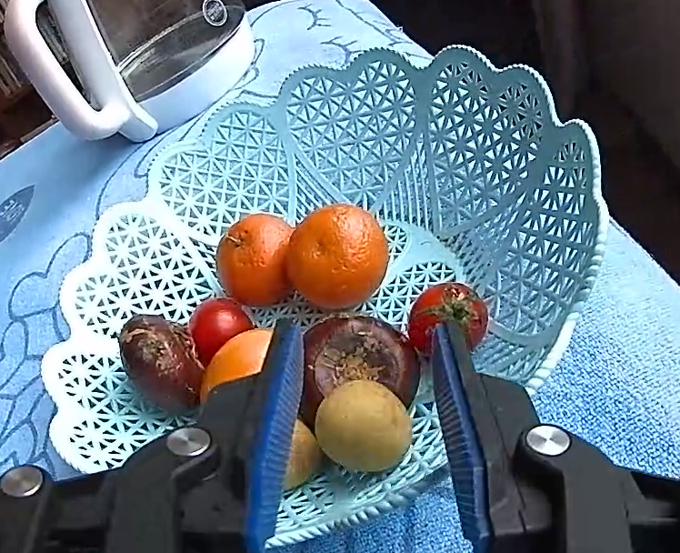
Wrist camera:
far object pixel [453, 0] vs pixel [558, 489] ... pixel [453, 0]
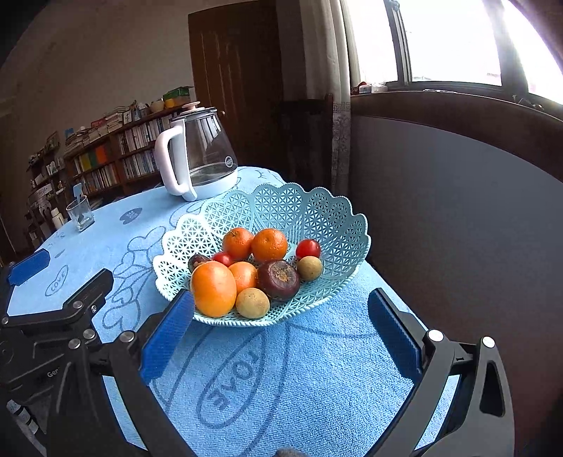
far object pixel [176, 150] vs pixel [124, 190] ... pixel [124, 190]
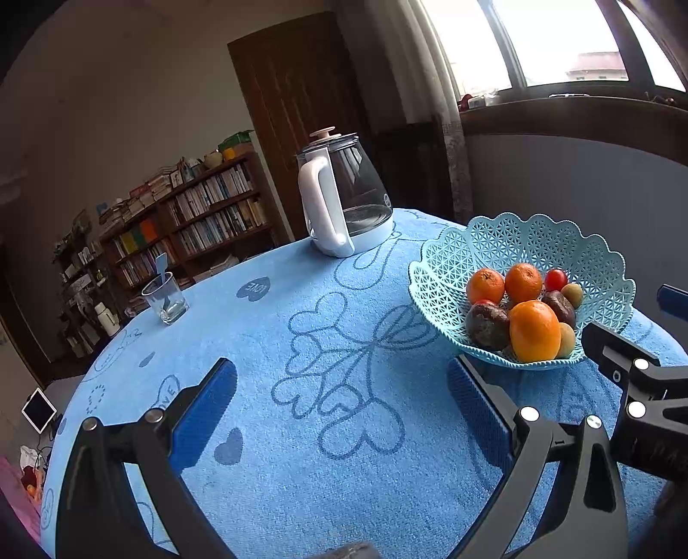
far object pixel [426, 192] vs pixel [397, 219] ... pixel [426, 192]
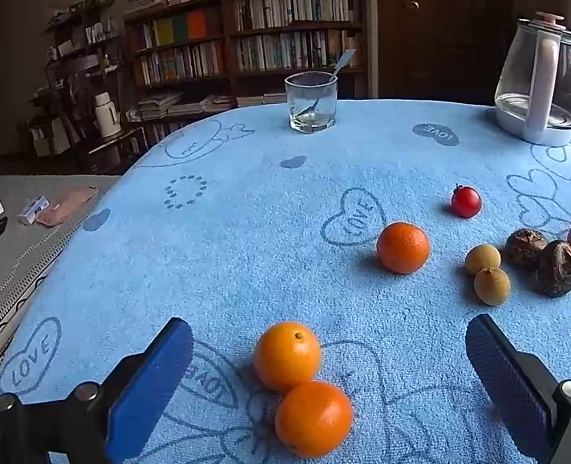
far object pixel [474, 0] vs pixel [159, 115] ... pixel [159, 115]
